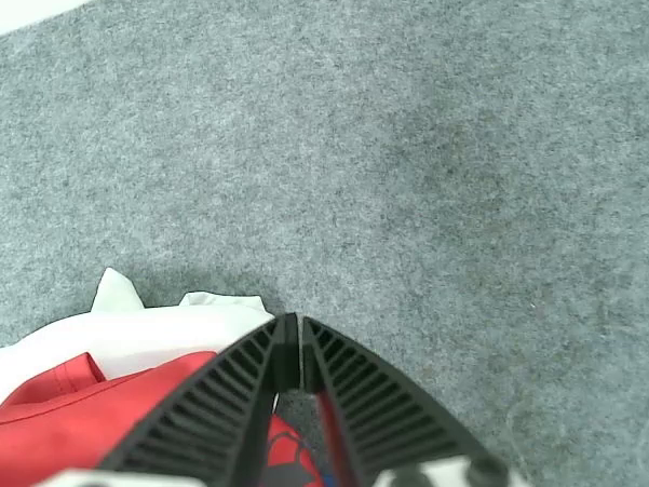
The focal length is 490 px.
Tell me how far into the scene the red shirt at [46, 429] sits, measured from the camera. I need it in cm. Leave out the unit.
20.8
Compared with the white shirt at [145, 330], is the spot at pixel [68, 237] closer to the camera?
No
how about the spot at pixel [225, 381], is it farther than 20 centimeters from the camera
No
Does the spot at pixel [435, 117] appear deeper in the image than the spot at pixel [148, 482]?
Yes
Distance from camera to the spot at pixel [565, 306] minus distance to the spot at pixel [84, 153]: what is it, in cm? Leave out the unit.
-5.3
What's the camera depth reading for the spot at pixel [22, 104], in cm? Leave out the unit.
35.0
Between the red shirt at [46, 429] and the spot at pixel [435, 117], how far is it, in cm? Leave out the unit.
26.9
